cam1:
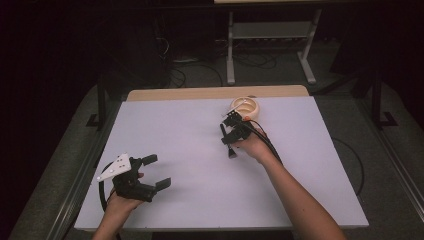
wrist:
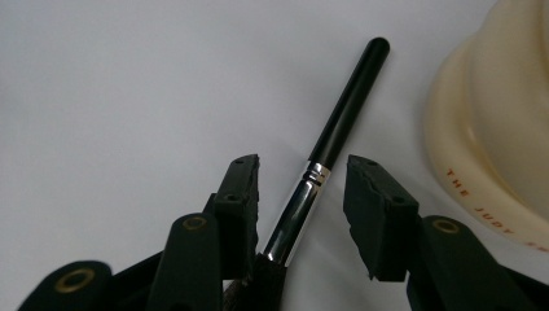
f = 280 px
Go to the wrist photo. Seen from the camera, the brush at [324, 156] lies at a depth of 5 in.
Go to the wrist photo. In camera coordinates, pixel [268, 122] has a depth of 6 in.
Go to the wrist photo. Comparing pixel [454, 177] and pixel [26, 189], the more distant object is pixel [26, 189].
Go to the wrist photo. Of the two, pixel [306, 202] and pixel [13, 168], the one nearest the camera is pixel [306, 202].
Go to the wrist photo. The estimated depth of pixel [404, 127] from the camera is 5 in.
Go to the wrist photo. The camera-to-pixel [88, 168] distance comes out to 6 in.
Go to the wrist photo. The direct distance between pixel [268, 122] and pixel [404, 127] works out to 3 in.
